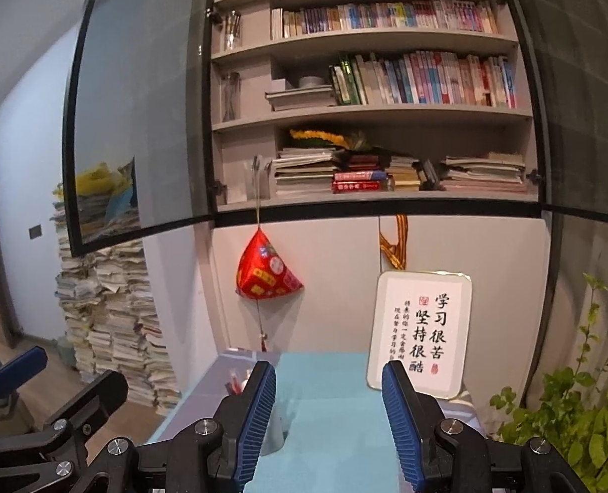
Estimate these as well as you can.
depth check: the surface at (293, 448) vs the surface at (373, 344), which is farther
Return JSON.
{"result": "surface at (373, 344)"}
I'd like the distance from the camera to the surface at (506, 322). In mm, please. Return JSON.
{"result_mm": 794}
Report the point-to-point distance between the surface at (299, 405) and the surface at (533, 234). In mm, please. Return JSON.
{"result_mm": 800}
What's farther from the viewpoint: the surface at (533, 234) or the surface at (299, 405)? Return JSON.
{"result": "surface at (533, 234)"}
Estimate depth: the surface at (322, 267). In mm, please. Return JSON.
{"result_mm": 895}
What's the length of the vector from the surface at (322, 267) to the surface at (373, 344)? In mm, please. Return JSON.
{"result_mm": 353}
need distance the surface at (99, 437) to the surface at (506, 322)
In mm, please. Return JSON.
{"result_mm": 1747}
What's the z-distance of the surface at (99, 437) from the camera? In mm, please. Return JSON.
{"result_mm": 986}
